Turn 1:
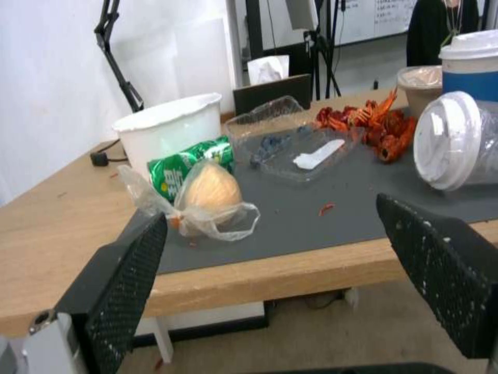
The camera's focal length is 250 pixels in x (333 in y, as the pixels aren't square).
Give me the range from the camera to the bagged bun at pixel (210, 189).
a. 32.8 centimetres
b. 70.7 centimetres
a.
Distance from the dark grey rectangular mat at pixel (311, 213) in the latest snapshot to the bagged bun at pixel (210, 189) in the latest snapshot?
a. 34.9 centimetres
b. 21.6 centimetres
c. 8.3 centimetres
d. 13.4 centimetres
d.
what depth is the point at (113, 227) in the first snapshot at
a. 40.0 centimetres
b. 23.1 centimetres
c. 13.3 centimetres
a.
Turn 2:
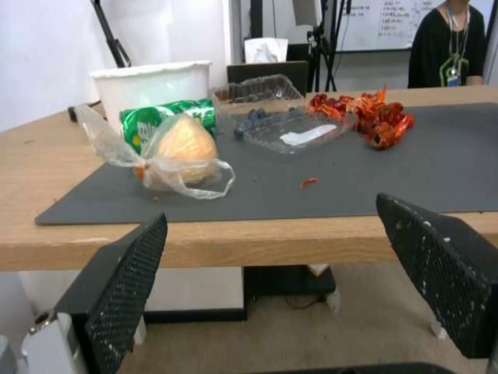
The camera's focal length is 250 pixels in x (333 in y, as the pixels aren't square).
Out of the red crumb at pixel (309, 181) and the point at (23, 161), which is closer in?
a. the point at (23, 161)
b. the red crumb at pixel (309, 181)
b.
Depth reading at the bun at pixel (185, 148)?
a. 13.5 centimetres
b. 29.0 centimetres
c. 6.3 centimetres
b.
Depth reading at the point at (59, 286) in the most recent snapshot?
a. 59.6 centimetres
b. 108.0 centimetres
b.
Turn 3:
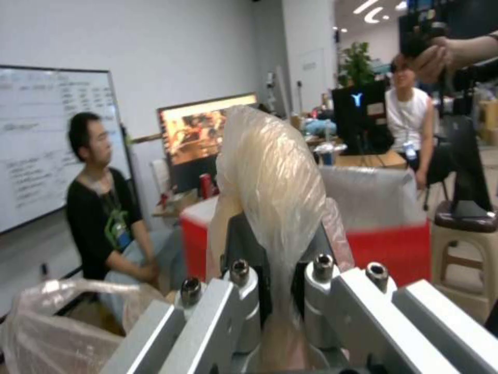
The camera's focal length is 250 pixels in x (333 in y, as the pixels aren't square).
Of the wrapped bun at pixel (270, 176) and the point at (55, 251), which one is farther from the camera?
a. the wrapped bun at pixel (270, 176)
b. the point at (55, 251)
b.
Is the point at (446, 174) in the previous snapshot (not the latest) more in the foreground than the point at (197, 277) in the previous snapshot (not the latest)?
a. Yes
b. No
a.
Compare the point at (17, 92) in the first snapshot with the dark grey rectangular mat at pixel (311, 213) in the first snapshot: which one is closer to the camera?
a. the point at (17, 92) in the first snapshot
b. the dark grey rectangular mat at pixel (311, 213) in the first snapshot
b.
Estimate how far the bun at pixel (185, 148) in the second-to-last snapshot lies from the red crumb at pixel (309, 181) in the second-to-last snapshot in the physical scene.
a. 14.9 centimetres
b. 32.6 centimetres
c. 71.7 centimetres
a.
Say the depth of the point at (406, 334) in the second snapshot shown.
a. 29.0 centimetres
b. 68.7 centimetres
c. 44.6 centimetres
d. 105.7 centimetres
d.
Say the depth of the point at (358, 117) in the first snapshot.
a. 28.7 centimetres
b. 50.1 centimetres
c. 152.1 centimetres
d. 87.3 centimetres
b.
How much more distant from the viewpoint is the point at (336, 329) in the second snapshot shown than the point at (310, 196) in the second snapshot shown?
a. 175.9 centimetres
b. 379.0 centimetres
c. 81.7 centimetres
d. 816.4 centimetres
c.
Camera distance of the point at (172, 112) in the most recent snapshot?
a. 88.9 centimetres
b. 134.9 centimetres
b.
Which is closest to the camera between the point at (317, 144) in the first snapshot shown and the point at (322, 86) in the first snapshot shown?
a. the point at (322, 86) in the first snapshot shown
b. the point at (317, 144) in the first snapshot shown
b.
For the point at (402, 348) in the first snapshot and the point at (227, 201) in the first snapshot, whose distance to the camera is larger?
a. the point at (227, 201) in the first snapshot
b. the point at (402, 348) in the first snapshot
b.
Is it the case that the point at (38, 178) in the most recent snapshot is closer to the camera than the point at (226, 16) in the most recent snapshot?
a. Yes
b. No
a.
